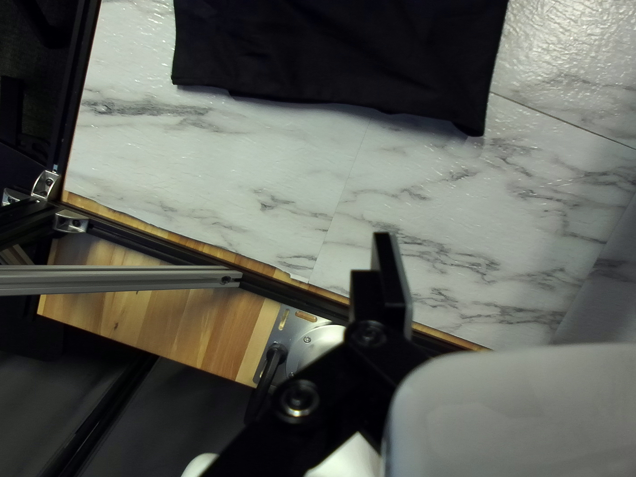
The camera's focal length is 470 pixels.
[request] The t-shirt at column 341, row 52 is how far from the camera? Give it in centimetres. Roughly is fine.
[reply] Roughly 48 centimetres
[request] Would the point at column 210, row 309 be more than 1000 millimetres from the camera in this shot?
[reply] Nope
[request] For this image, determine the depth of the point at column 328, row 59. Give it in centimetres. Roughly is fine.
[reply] Roughly 49 centimetres
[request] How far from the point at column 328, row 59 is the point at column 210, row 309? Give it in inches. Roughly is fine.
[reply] Roughly 13 inches
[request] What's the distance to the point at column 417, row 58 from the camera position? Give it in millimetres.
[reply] Roughly 471 millimetres
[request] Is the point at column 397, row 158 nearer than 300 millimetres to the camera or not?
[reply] Nope
